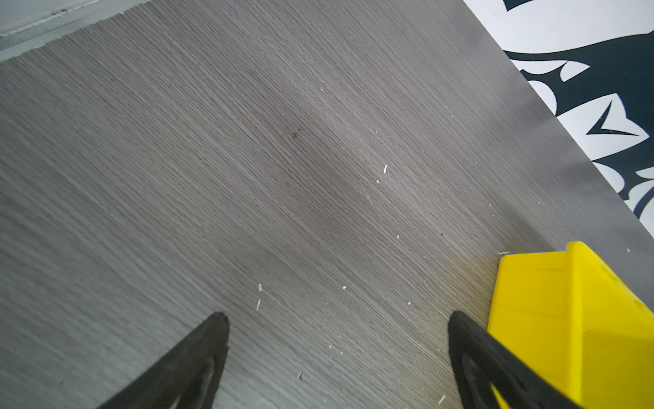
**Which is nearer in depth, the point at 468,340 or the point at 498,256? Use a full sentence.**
Depth-wise, of the point at 468,340 and the point at 498,256, the nearer is the point at 468,340.

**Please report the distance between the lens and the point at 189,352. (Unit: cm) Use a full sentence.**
In camera coordinates, the point at 189,352 has a depth of 7.2cm.

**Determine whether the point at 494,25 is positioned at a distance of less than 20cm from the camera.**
no

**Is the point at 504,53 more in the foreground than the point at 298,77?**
no

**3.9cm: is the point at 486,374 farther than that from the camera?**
yes

